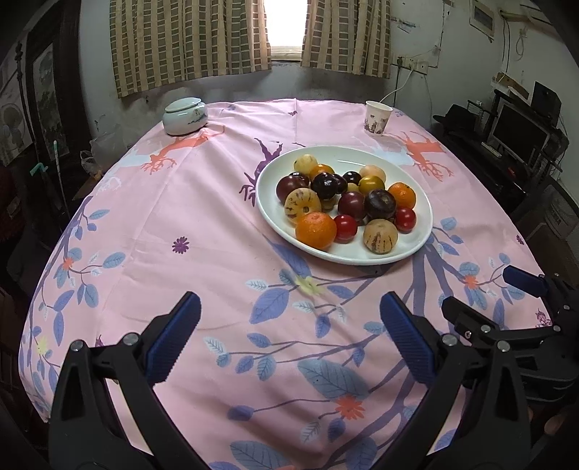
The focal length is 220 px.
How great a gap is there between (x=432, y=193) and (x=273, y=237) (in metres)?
0.306

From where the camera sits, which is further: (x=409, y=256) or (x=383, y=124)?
(x=383, y=124)

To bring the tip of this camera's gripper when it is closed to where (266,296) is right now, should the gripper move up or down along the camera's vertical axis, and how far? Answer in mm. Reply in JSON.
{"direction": "down", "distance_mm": 35}

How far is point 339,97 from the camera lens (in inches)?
42.53

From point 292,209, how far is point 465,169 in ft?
1.615

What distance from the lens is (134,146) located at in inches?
19.08

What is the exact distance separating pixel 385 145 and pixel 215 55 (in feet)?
2.910

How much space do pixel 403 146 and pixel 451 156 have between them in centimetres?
15.3

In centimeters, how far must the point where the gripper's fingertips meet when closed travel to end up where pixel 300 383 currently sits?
10.4

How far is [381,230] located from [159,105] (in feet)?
4.583

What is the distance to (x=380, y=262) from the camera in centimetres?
21.2

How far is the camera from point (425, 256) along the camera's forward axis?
259 millimetres

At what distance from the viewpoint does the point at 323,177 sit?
0.277 m

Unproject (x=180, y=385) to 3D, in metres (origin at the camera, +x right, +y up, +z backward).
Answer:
(-0.100, -0.144, -0.150)

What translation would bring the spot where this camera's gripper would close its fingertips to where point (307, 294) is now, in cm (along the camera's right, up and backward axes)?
(1.9, -3.2, -9.4)

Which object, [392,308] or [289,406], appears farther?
[289,406]

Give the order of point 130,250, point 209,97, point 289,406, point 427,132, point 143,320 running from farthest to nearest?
point 209,97 → point 427,132 → point 130,250 → point 143,320 → point 289,406

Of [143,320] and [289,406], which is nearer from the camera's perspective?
[289,406]

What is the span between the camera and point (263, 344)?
188mm

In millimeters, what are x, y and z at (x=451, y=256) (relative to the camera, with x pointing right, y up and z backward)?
(233, -39, -257)

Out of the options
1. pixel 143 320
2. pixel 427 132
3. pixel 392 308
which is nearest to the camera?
pixel 392 308

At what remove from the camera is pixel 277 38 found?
0.863 metres

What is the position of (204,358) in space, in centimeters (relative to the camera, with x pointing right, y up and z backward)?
(-8.0, -12.2, -17.4)

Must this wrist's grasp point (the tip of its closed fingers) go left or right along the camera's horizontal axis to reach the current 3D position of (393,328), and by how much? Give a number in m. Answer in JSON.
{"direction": "right", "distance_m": 0.053}

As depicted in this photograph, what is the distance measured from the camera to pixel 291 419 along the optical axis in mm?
131

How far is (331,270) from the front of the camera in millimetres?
249

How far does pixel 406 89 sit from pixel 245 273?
1.391 meters
